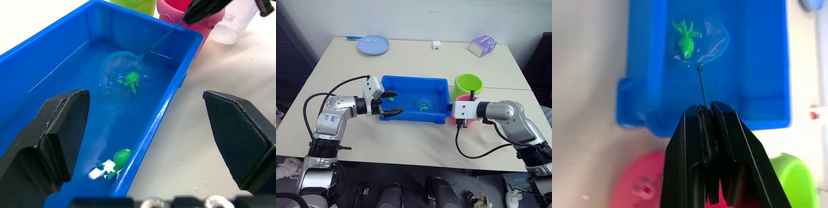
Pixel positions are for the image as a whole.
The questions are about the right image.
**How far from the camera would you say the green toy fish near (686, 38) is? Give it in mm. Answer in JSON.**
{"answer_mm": 186}

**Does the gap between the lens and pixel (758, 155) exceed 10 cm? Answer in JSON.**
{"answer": false}

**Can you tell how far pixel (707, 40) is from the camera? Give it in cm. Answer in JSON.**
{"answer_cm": 19.5}

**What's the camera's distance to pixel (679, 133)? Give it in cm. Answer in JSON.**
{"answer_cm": 6.5}

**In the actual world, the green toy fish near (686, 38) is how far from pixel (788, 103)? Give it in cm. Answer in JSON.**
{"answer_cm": 15.5}

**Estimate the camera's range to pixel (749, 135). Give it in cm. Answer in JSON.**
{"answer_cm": 6.4}

